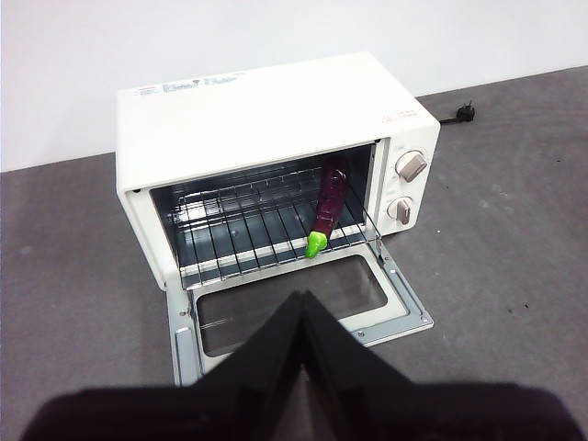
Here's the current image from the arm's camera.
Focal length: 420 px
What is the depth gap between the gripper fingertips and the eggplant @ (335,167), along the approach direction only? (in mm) 427 millimetres
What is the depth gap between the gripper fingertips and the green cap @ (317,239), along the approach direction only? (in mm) 350 millimetres
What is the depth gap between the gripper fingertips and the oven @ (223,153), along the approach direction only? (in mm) 332 millimetres
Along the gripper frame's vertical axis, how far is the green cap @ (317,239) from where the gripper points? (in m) 0.122 metres down
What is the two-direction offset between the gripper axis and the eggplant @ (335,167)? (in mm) 44 millimetres right and 53 millimetres down
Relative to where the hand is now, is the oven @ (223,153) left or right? left
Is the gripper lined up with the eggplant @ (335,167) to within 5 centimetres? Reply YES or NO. NO
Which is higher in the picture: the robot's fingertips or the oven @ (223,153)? the oven @ (223,153)
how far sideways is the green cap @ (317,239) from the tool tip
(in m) 0.018 metres right
